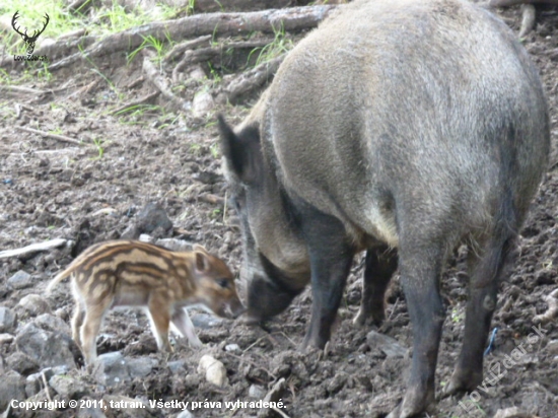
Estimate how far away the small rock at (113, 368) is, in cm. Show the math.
Edge pixels: (92, 373), (129, 373)
Actual size ≈ 17.5 cm
Apparent size = 129 − 92 = 37 px
Focal length ≈ 1850 px
Distance from the camera = focal length × actual size / apparent size = 1850 × 17.5 / 37 = 875.0 cm
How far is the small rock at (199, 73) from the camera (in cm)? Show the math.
Edge pixels: (189, 74), (206, 74)
Actual size ≈ 15.4 cm
Apparent size = 206 − 189 = 17 px
Distance from the camera = focal length × actual size / apparent size = 1850 × 15.4 / 17 = 1675.9 cm
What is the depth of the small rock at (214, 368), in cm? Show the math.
Edge pixels: (200, 358), (227, 384)
Actual size ≈ 18.1 cm
Apparent size = √((227 − 200)² + (384 − 358)²) = 37 px
Distance from the camera = focal length × actual size / apparent size = 1850 × 18.1 / 37 = 905.0 cm
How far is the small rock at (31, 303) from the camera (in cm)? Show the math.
Edge pixels: (17, 305), (50, 305)
Actual size ≈ 18.9 cm
Apparent size = 50 − 17 = 33 px
Distance from the camera = focal length × actual size / apparent size = 1850 × 18.9 / 33 = 1059.5 cm
